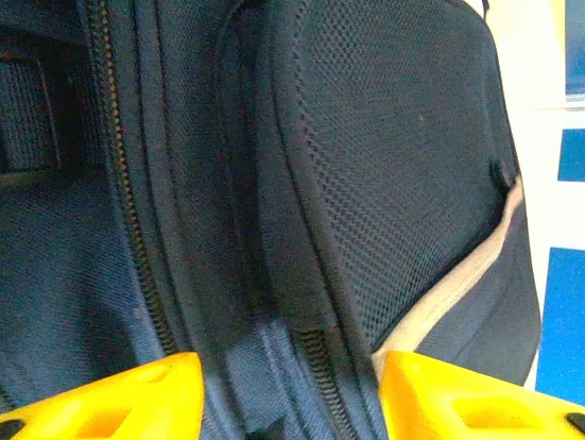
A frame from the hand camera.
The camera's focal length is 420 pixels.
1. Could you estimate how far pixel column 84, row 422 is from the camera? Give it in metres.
0.070m
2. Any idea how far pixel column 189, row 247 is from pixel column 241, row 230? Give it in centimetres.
1.5cm
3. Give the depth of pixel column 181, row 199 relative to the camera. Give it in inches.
3.5in
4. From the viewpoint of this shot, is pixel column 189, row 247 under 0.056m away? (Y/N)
N
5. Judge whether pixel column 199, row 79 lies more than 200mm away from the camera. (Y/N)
N
